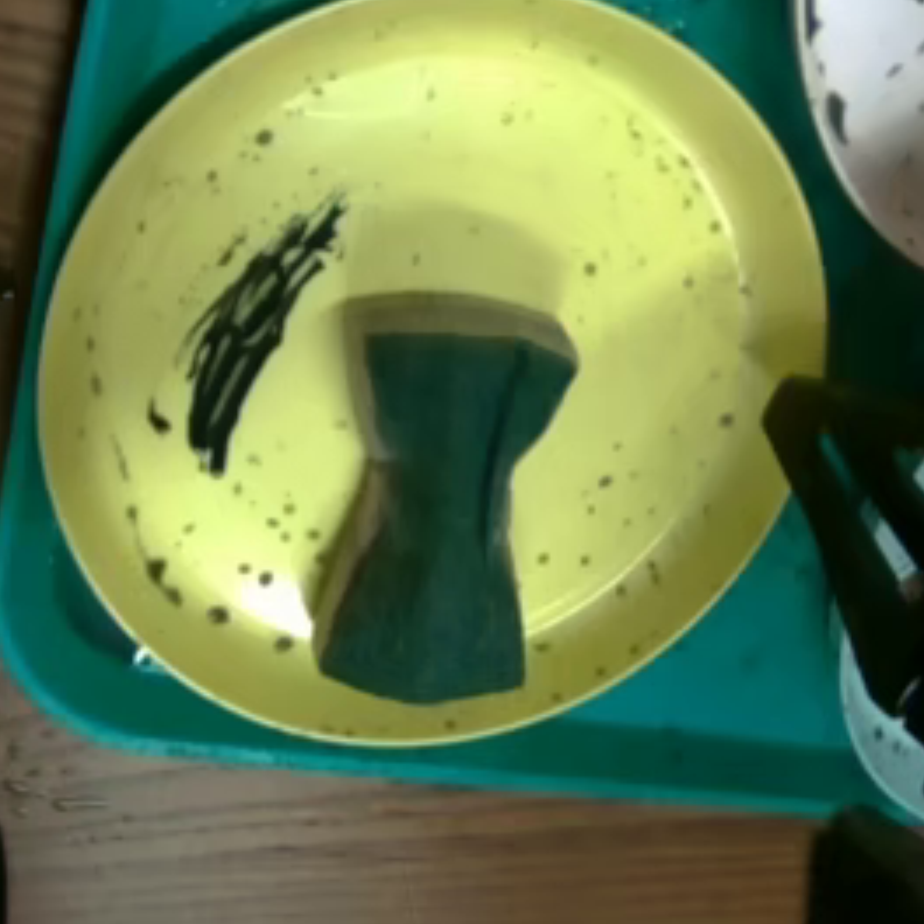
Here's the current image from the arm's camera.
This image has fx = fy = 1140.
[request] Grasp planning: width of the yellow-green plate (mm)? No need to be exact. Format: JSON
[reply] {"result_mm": 185}
